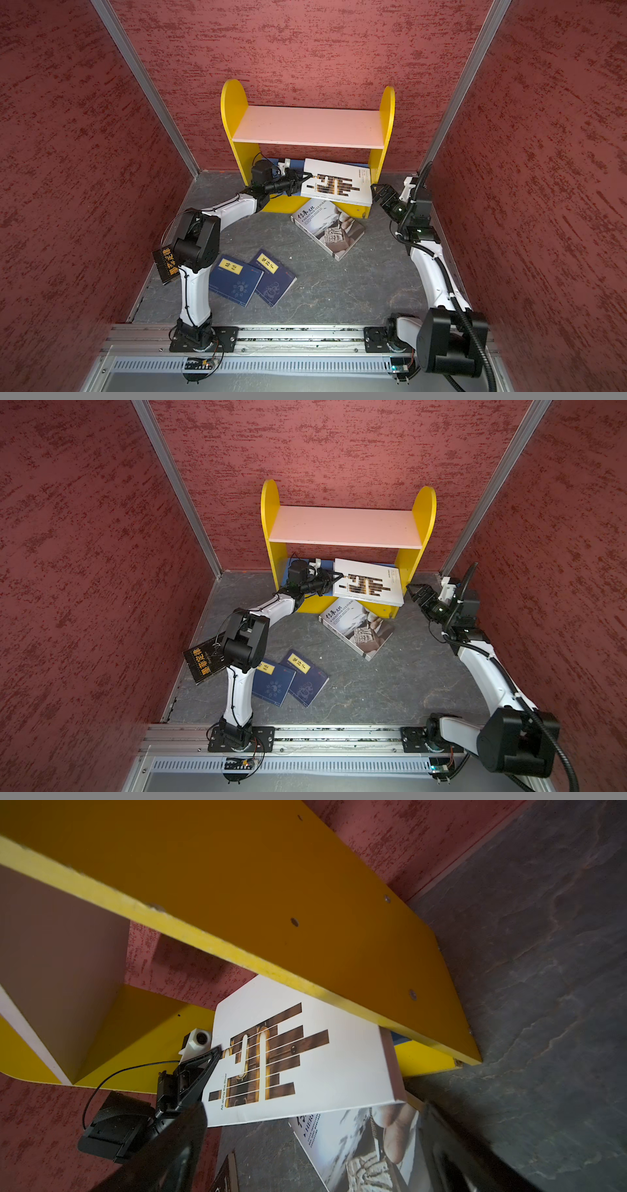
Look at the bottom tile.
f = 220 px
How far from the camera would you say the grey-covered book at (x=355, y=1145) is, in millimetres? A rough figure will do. Approximately 302 mm.
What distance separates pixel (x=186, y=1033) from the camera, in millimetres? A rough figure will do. Approximately 528 mm.
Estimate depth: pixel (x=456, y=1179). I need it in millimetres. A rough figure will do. Approximately 75 mm.
